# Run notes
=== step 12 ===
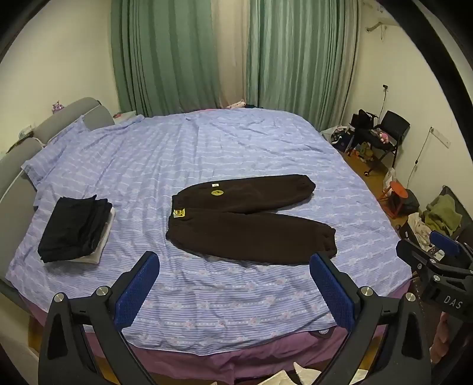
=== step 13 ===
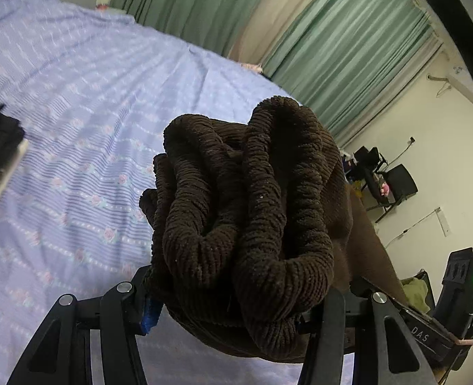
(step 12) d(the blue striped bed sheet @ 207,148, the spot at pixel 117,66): 83.5 inches
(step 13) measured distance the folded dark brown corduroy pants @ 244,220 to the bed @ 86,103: 19.5 inches
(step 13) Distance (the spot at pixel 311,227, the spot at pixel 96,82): 23.6 inches
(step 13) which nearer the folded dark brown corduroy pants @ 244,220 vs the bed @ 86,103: the folded dark brown corduroy pants
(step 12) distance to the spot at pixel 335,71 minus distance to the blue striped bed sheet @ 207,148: 33.2 inches
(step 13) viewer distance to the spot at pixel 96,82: 16.2 inches
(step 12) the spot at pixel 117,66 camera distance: 58.8 inches
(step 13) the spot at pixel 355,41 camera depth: 58.9 inches
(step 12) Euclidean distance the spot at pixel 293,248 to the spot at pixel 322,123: 100.1 inches
